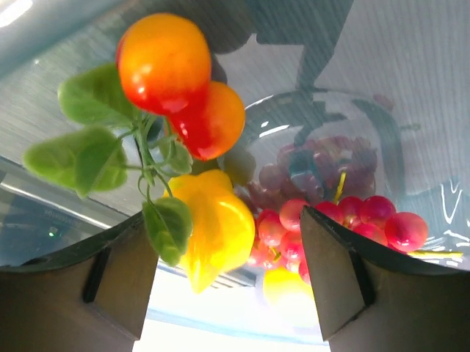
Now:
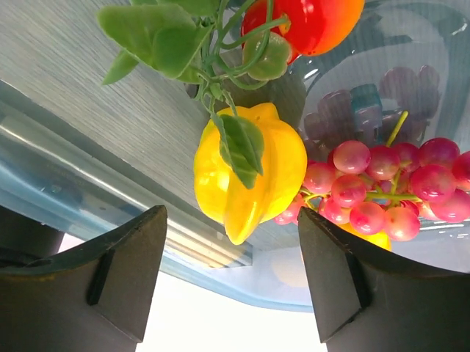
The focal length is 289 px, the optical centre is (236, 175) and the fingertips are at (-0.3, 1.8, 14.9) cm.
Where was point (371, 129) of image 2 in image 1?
[313, 188]
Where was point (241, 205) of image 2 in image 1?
[189, 265]
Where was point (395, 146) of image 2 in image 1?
[342, 200]
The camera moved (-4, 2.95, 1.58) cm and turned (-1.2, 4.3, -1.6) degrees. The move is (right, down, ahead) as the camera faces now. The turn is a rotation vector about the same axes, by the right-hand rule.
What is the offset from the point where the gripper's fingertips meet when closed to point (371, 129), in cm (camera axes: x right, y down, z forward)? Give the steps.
In image 1: (313, 188)
Lens distortion: small
Without the rotation = (313, 188) rotated by (1.2, -4.3, 1.6) degrees = (290, 184)
Parallax in x = 290 - 371 = -81 px
Pixels from centre = 290 - 236 = 54 px
Depth = (focal length · move right - pixels from centre · move ahead) / parallax = (289 · (-4) - 54 · 1.58) / (-81) = (-1156 - 85.32) / (-81) = -1241.32 / (-81) = 15.3 cm
Right of the camera = (x - centre x) · depth / focal length = (371 - 236) · 15.3 / 289 = 7.1 cm
Down from the camera = (y - centre y) · depth / focal length = (129 - 175) · 15.3 / 289 = -2.4 cm
From the fingertips = (right, down, depth) - fingertips = (7.1, -2.4, 15.3) - (-0.3, 1.8, 14.9) = (7.4, -4.2, 0.4) cm
Between the fingers? no
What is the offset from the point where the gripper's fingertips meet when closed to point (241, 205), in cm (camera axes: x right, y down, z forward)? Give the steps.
In image 1: (189, 265)
Lens distortion: small
Without the rotation = (189, 265) rotated by (1.2, -4.3, 1.6) degrees = (164, 258)
Parallax in x = 164 - 241 = -77 px
Pixels from centre = 164 - 236 = -72 px
Depth = (focal length · move right - pixels from centre · move ahead) / parallax = (289 · (-4) - (-72) · 1.58) / (-77) = (-1156 - (-113.76)) / (-77) = -1042.24 / (-77) = 13.5 cm
Right of the camera = (x - centre x) · depth / focal length = (241 - 236) · 13.5 / 289 = 0.2 cm
Down from the camera = (y - centre y) · depth / focal length = (205 - 175) · 13.5 / 289 = 1.4 cm
From the fingertips = (right, down, depth) - fingertips = (0.2, 1.4, 13.5) - (-0.3, 1.8, 14.9) = (0.5, -0.4, -1.4) cm
Between the fingers? maybe
